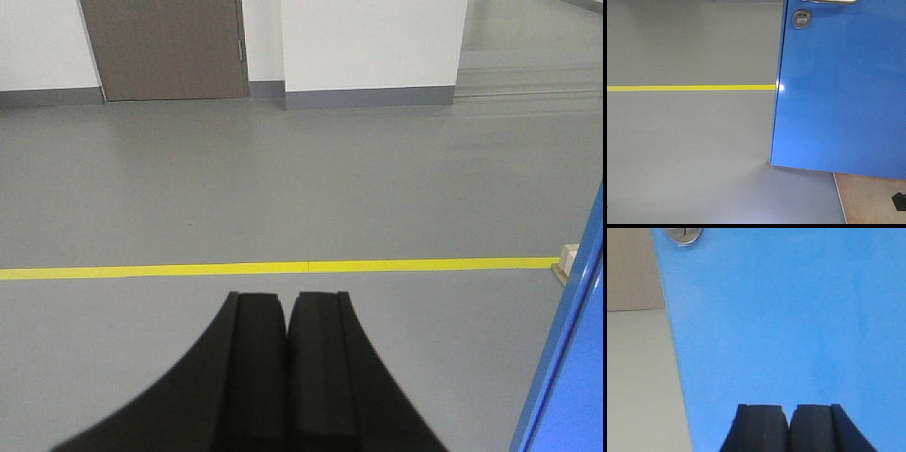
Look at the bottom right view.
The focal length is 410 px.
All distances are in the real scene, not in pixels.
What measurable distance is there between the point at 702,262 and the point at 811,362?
19.9 centimetres

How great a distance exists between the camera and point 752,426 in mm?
103

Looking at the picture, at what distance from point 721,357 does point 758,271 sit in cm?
14.1

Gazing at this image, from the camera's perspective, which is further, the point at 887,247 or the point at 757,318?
the point at 757,318

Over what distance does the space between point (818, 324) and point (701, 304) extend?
158mm

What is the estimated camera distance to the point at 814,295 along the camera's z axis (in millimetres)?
529

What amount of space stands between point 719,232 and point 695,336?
15.1cm

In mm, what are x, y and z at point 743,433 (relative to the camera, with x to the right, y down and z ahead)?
(-3, 22, 101)

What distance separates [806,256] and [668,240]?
17.4cm

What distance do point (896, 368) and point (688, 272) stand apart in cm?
30.5

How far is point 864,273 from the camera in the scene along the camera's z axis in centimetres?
50.6

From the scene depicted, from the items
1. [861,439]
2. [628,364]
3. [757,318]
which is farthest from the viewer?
[628,364]

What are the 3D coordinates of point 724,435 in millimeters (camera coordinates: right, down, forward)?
(-47, 143, 632)

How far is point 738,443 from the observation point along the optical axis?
98 millimetres

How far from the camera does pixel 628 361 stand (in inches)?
96.28

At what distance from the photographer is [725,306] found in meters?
0.558

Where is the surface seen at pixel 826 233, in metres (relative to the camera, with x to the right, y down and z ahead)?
(0.084, -0.128, 0.492)

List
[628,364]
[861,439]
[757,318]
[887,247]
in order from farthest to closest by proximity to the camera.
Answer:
[628,364] → [757,318] → [887,247] → [861,439]

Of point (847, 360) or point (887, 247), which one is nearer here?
point (887, 247)

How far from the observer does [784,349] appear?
57.1cm

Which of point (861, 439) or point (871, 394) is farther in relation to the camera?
point (871, 394)

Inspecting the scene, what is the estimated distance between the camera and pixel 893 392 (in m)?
0.570

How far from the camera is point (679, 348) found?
597 mm
